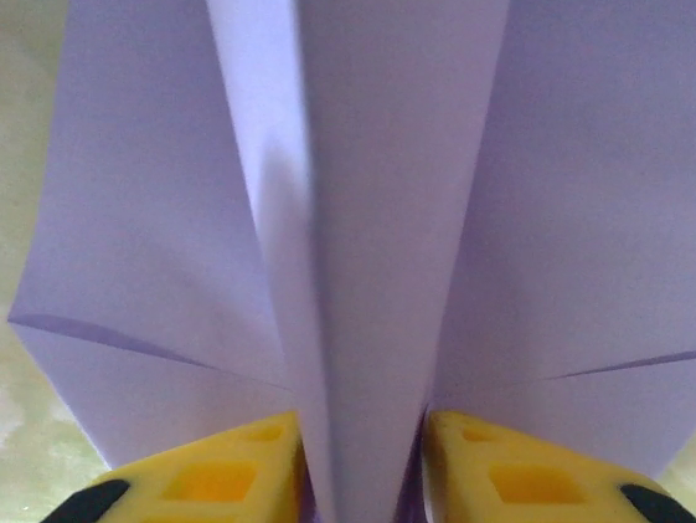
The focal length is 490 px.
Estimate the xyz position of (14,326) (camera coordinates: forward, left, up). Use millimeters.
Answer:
(95, 64, -12)

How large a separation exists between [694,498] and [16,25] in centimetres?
15.1

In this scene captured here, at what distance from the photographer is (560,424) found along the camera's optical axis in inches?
3.57

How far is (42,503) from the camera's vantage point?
0.342 ft

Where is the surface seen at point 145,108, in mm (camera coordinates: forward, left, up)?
(84, 35, 26)

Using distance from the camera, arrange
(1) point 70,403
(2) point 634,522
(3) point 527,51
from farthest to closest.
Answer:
(1) point 70,403 → (3) point 527,51 → (2) point 634,522

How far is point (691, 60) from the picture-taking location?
0.07 meters

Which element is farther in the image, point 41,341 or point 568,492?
point 41,341

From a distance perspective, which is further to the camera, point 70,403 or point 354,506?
point 70,403

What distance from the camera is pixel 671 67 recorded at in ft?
0.25

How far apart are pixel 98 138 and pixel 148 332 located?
0.04m

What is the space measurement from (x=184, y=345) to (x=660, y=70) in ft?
0.31

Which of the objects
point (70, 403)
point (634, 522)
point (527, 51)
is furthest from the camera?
point (70, 403)

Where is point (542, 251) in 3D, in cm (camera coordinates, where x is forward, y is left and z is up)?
(8.4, -3.4, 0.2)

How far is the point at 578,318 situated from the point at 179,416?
78 millimetres

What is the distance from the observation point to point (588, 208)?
8.2 centimetres

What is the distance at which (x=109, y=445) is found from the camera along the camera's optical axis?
9.9 centimetres

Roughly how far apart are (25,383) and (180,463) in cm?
4.8

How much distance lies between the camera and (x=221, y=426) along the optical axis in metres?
0.10

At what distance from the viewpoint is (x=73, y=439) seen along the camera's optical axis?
100 mm

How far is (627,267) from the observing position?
0.08 m

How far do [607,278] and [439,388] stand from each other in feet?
0.12
